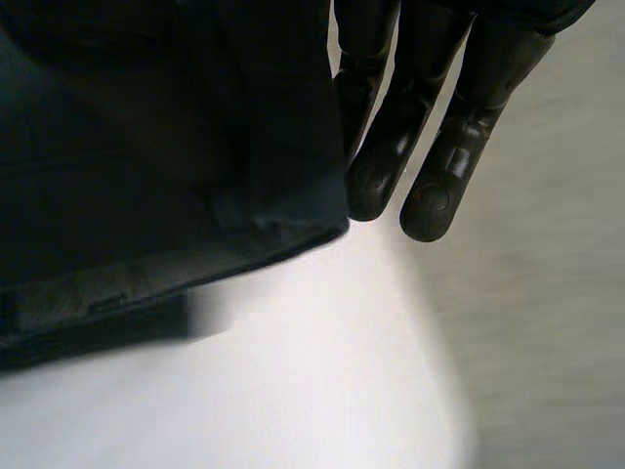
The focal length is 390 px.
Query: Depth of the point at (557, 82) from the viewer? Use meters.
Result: Estimated at 0.508 meters.
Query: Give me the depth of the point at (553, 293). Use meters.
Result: I'd say 0.550 meters.
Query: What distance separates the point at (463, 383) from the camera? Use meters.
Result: The camera is 0.635 meters from the point at (463, 383).
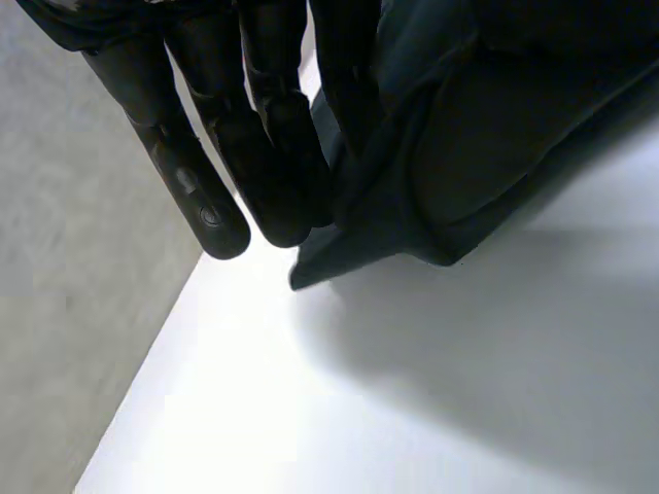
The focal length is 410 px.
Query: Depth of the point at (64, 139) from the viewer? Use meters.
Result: Estimated at 0.435 meters.
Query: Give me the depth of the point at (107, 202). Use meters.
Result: I'd say 0.454 meters.
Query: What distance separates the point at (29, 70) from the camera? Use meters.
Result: The camera is 0.421 meters from the point at (29, 70).
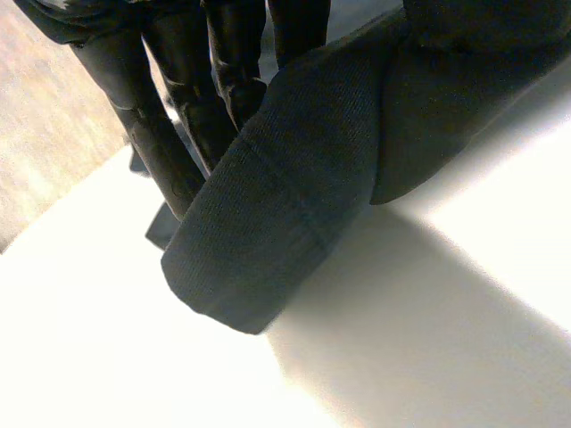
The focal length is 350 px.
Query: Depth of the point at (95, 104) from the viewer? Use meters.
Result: Estimated at 0.583 meters.
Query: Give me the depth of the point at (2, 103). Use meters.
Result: I'd say 0.534 meters.
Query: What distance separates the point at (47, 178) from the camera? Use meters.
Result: The camera is 0.599 meters from the point at (47, 178).
